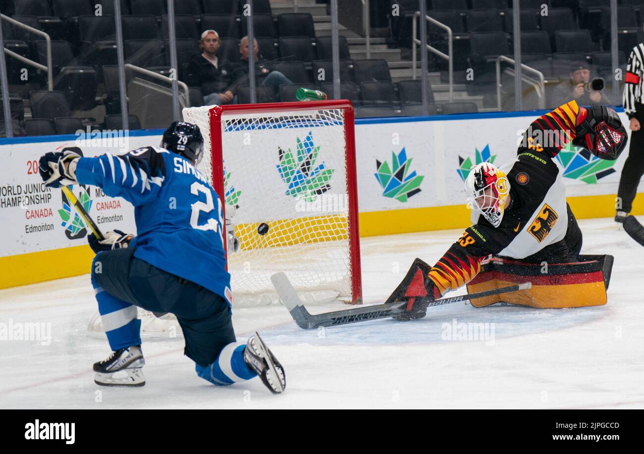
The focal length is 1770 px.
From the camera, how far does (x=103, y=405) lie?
554cm

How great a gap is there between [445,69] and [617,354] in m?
8.40

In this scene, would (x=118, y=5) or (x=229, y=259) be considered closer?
(x=229, y=259)

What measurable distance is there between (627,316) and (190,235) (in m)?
2.68

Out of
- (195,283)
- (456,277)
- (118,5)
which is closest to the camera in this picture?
(195,283)

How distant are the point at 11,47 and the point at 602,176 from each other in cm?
520

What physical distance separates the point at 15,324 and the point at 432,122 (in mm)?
5941

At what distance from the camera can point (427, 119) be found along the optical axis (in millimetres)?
13711

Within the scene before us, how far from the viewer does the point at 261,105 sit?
27.9 ft

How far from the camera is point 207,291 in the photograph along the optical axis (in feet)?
18.3

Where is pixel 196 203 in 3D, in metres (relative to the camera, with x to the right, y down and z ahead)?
(-0.40, -0.07, 5.65)

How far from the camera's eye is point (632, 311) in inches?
307

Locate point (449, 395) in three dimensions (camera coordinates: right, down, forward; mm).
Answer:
(394, 523, 5492)

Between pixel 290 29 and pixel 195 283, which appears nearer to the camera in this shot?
pixel 195 283

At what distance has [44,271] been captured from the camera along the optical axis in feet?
34.8

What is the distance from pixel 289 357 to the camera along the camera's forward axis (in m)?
6.69

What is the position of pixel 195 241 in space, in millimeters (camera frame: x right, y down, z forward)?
(-398, 47, 5590)

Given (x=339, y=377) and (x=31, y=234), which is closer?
(x=339, y=377)

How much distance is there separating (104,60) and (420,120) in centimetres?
272

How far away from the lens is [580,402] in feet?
17.1

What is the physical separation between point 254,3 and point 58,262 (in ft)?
12.2

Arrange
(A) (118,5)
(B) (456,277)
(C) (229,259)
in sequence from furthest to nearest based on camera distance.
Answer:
(A) (118,5), (C) (229,259), (B) (456,277)

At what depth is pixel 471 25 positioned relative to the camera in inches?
584
